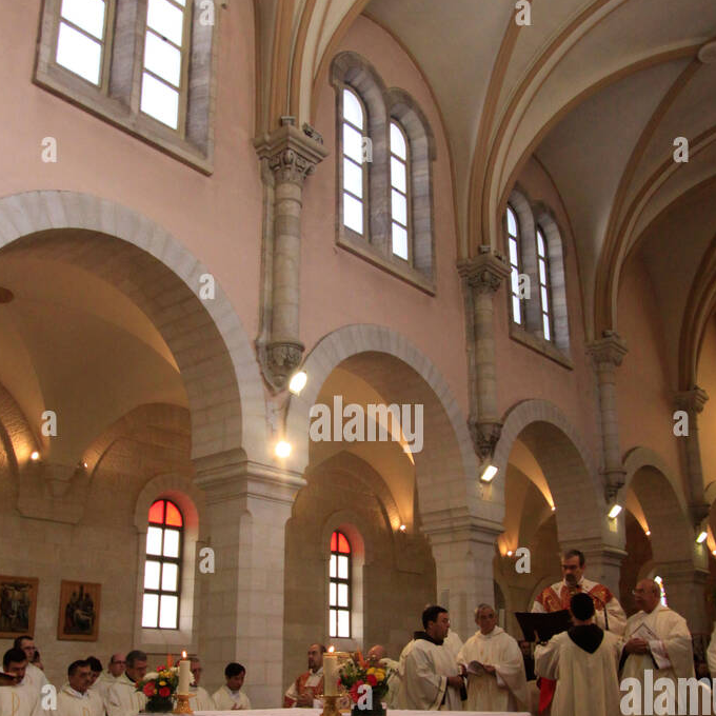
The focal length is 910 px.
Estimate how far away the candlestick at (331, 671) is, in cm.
489.8
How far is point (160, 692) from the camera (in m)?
5.727
